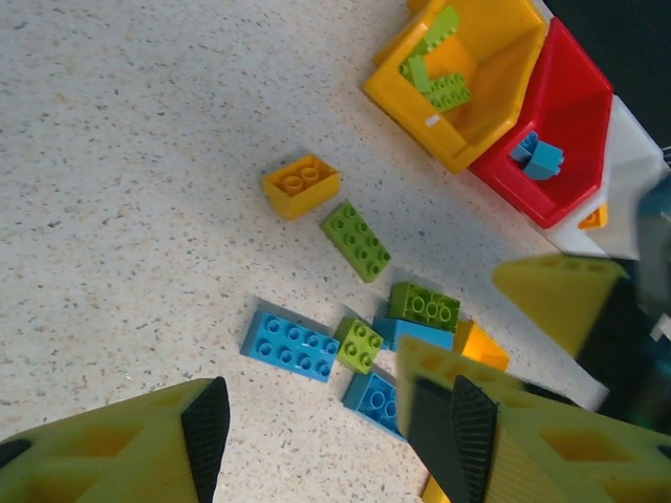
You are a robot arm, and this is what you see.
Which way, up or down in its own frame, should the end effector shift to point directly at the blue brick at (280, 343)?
Go down.

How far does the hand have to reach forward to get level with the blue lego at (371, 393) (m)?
Approx. 0.158 m.

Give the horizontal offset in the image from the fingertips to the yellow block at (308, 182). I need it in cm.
2.5 cm left, roughly.

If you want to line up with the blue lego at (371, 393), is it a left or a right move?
Right.

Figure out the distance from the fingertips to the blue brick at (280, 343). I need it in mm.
About 191 mm.

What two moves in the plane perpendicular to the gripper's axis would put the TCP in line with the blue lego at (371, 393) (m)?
It's 0.023 m right and 0.163 m down.

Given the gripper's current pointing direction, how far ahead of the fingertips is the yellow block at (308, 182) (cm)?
Still 22.0 cm.

